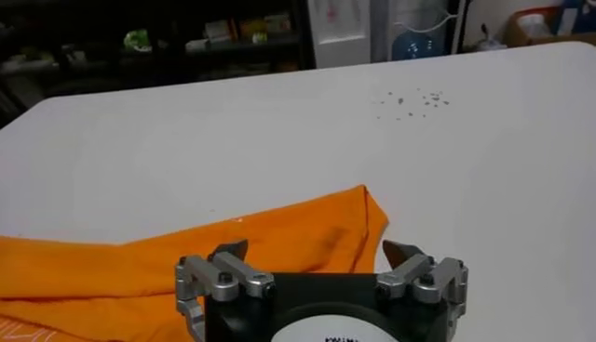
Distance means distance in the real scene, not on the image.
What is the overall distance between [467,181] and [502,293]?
0.447 feet

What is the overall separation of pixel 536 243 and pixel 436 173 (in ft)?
0.406

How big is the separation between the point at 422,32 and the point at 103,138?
159.9 cm

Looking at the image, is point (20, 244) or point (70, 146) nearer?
point (20, 244)

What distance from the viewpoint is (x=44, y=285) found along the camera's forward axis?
342mm

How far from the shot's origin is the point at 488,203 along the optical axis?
334 mm

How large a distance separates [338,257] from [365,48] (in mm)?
1522

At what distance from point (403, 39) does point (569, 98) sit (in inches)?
51.67

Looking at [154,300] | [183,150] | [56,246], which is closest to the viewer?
[154,300]

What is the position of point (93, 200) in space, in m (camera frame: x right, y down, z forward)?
(-0.308, 0.042, 0.449)

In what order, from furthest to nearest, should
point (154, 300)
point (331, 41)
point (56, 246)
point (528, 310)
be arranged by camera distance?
point (331, 41), point (56, 246), point (154, 300), point (528, 310)

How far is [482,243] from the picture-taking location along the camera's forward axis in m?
0.301

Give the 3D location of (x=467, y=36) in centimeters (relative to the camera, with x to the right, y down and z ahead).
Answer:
(100.5, -81.9, 182.5)

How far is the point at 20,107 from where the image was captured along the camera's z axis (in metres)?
2.256

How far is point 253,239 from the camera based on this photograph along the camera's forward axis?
0.349 metres

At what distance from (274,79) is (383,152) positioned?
320 millimetres

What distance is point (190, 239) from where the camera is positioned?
36.1cm

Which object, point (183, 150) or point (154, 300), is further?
point (183, 150)

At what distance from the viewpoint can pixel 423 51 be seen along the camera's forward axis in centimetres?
160.8

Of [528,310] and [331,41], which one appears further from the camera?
[331,41]

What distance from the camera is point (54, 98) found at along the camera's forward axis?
0.764 m

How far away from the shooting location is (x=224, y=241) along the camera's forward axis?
35.6 cm

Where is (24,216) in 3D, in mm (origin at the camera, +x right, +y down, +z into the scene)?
(-412, 65, 451)
